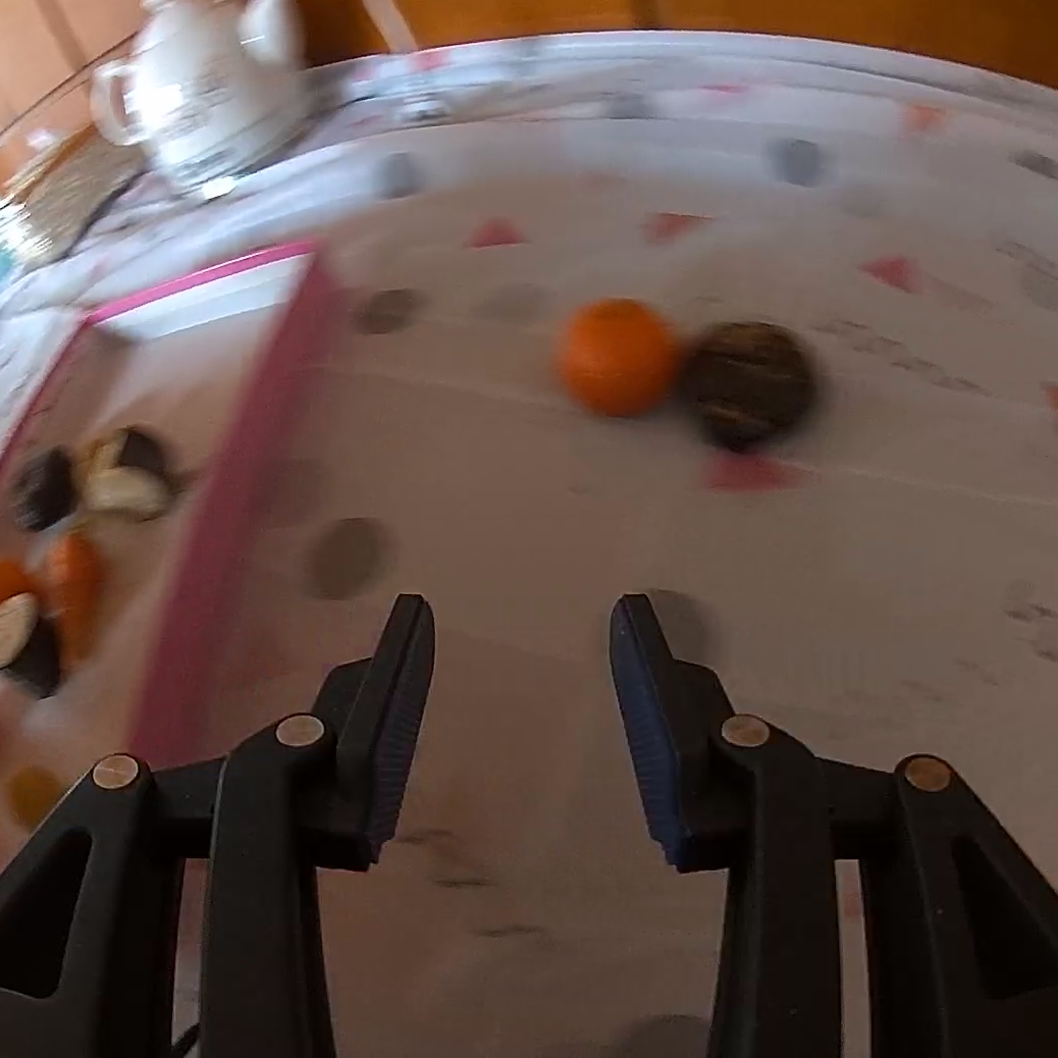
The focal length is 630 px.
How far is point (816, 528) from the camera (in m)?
0.17
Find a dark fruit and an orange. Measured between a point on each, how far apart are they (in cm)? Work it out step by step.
Dark fruit: pixel (751, 386), depth ~ 18.0 cm
Orange: pixel (617, 356), depth ~ 19.1 cm
Offset across the image ~ 4.1 cm
Depth offset = 19.1 - 18.0 = 1.1 cm
Straight-line distance = sqrt(offset across the image**2 + depth offset**2) = sqrt(4.1**2 + 1.1**2) = 4.2 cm
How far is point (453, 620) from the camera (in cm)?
17.7
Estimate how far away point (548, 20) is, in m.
0.40
